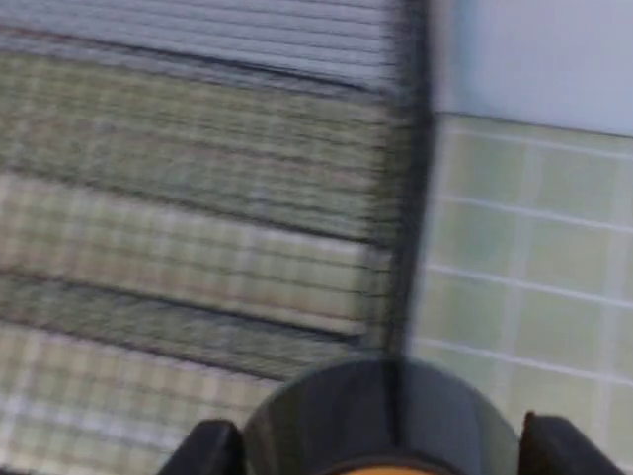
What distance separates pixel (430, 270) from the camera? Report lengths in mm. 474 millimetres
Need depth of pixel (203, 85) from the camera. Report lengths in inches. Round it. 21 inches
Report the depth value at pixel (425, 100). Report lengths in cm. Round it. 44 centimetres
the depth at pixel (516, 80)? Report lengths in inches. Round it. 18 inches
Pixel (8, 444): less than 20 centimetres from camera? No
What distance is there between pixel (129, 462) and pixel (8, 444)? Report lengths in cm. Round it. 7 centimetres
